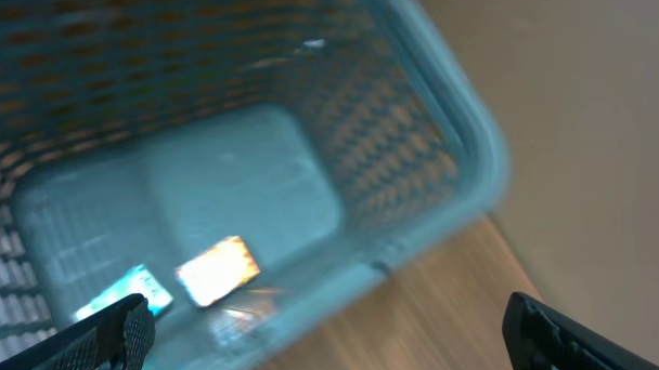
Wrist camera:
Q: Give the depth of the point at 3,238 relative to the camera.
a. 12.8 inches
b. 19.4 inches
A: a. 12.8 inches
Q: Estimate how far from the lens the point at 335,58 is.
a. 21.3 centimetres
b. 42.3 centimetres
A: b. 42.3 centimetres
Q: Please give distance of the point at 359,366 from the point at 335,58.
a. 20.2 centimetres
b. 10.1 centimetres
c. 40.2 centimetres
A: c. 40.2 centimetres
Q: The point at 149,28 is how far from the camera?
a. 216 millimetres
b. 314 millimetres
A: b. 314 millimetres
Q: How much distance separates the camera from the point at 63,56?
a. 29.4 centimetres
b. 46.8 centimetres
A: a. 29.4 centimetres
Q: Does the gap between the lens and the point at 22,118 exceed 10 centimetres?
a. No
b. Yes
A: b. Yes
